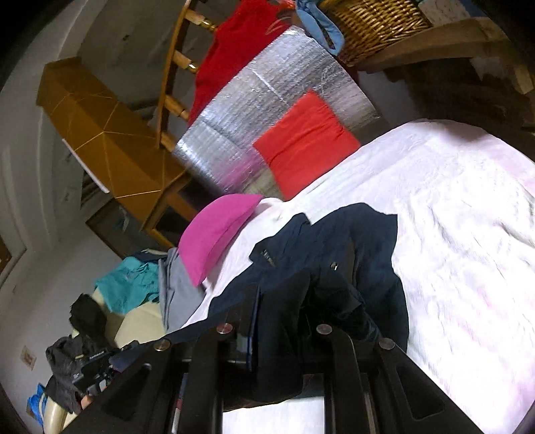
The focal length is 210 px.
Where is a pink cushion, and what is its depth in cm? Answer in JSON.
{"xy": [209, 234], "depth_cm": 71.1}
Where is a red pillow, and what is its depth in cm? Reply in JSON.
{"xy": [309, 141], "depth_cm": 78.2}
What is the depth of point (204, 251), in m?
0.703
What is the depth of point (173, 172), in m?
1.115
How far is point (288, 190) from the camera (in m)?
0.841
